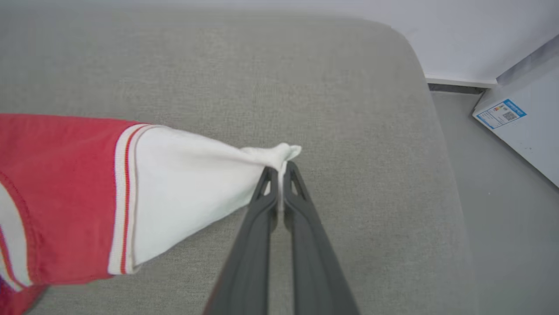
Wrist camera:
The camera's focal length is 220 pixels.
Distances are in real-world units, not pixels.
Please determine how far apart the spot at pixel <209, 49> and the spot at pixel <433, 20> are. 55.6 centimetres
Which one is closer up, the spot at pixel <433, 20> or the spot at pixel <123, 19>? the spot at pixel <123, 19>
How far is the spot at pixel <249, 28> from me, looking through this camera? 32.3 centimetres
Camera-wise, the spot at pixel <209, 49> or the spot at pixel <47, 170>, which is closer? the spot at pixel <47, 170>
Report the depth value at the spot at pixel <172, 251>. 21.1 centimetres
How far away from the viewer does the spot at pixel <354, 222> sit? 23.5 centimetres
